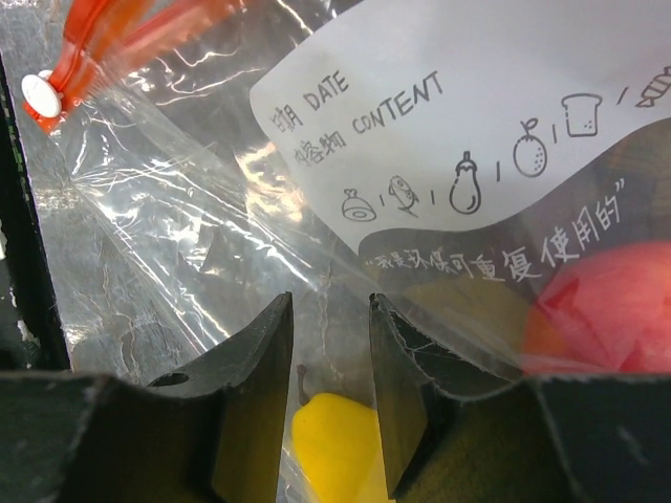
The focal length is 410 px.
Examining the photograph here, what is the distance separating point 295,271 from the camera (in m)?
0.187

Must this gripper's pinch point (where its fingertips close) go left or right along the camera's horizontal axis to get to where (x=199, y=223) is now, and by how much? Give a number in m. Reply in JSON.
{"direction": "left", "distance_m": 0.059}

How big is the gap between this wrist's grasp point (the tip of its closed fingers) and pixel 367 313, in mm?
45

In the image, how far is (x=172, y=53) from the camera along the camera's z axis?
162mm

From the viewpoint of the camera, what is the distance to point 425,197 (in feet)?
0.326

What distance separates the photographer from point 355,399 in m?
0.204

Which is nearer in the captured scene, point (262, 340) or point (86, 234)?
point (262, 340)

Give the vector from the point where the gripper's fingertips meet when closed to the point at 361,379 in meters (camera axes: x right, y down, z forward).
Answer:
(0.014, 0.046, 0.051)

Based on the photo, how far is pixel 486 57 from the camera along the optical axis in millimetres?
82

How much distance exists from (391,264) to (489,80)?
3.98 inches

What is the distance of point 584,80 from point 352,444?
0.149 metres

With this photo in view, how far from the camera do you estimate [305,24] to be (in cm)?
15.0

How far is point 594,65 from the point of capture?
0.083m

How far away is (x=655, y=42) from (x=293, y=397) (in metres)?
0.191

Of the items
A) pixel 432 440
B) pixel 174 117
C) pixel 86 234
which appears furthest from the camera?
pixel 86 234

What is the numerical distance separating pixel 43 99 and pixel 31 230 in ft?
0.240

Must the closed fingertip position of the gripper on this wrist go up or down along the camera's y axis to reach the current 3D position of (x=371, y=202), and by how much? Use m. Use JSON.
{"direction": "up", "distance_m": 0.030}

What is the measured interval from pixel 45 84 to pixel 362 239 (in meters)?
0.139

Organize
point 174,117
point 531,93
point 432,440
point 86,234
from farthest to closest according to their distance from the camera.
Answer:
point 86,234 > point 174,117 > point 531,93 > point 432,440

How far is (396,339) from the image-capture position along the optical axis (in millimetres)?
99

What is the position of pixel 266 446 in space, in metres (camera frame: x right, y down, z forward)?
(-0.015, 0.042, 0.088)

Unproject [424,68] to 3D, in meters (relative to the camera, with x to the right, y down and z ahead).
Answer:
(0.018, -0.037, 0.083)

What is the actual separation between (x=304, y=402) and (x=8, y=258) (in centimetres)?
16.4

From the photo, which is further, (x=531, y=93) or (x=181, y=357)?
(x=181, y=357)

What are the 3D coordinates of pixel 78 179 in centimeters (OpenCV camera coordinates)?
(-11.7, -3.3, 18.4)

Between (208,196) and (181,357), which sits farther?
(181,357)

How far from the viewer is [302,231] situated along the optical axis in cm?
18.1
